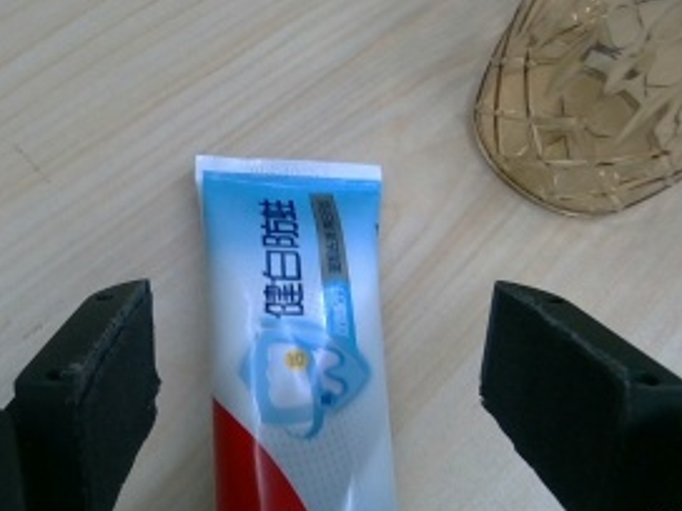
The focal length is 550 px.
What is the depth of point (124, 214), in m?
0.171
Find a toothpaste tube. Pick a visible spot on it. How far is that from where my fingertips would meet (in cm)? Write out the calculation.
Where the fingertips would meet: pixel (319, 316), depth: about 11.4 cm
Toothpaste tube: pixel (304, 477), depth: about 12.1 cm
Forward = object depth - fingertip depth = 12.1 - 11.4 = 0.7 cm
Right of the fingertips: about -0.3 cm
Down from the fingertips: about 3.6 cm
Distance = sqrt(forward^2 + right^2 + down^2) = sqrt(0.7^2 + (-0.3)^2 + 3.6^2) = 3.7 cm
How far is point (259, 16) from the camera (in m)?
0.205
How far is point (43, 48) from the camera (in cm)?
19.3
